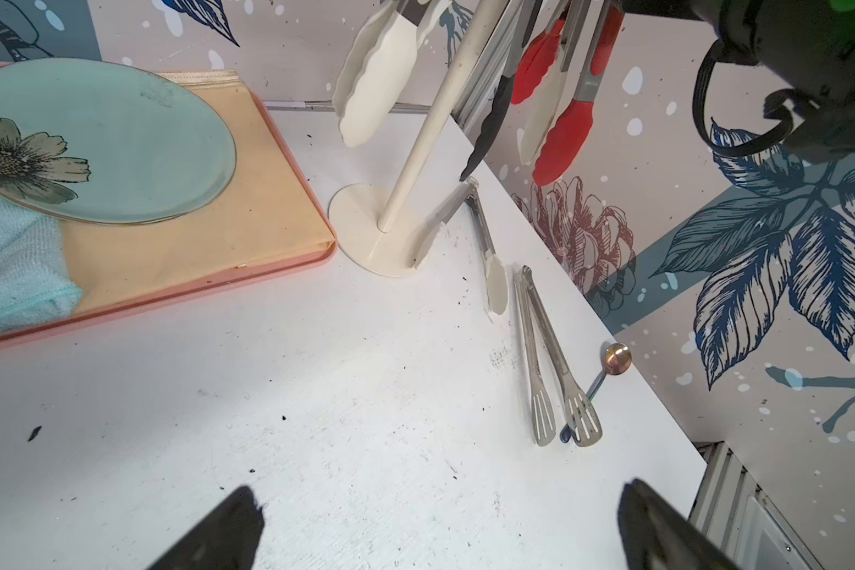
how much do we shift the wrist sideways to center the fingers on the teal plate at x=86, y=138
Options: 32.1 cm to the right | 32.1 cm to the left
32.1 cm to the left
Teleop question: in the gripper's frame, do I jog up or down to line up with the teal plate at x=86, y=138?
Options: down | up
up
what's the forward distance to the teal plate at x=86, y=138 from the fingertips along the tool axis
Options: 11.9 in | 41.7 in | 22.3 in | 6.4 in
11.9 in
